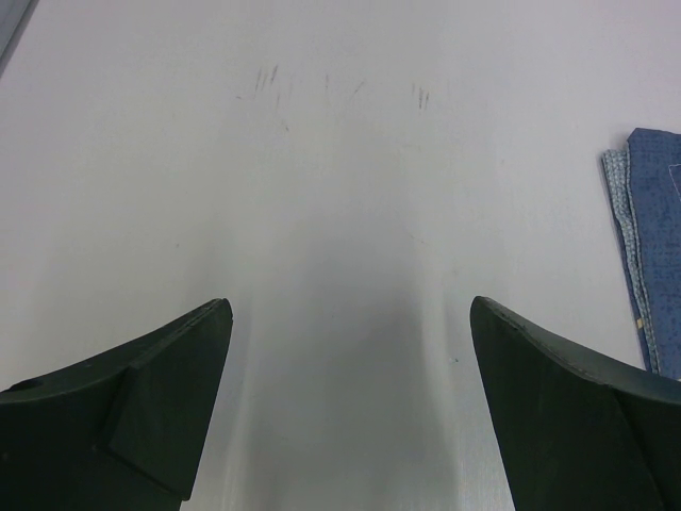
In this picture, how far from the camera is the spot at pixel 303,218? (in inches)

8.2 inches, roughly.

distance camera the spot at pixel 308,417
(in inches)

It's about 6.8 inches away.

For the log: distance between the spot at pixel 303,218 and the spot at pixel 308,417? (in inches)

roughly 3.7 inches

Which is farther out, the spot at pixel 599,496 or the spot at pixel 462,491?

The spot at pixel 462,491 is deeper.

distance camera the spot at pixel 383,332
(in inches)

I'd estimate 7.3 inches.

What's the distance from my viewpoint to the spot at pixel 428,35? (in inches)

Roughly 10.1 inches from the viewpoint.

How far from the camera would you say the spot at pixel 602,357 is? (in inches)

The camera is 3.6 inches from the spot at pixel 602,357.

